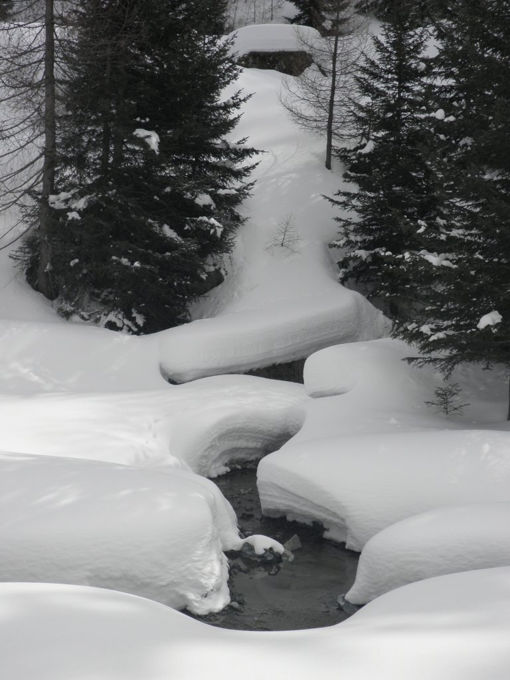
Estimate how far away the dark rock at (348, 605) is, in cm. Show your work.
Endpoints: (337, 598), (356, 612)
Physical size ≈ 23.2 cm
Apparent size = √((356 - 337)² + (612 - 598)²) = 24 px
Focal length ≈ 650 px
Depth = focal length × physical size / apparent size = 650 × 23.2 / 24 = 628.3 cm
